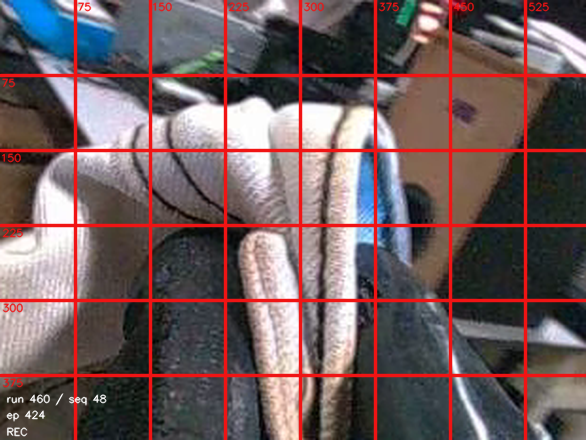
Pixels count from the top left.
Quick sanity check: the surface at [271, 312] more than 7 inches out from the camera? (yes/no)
No

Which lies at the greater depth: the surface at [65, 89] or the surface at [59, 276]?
The surface at [65, 89]

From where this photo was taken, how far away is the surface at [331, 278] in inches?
2.9 inches

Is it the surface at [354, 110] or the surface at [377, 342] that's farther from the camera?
The surface at [354, 110]

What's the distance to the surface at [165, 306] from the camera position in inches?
2.8 inches

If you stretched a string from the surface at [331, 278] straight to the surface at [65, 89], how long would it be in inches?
44.5 inches

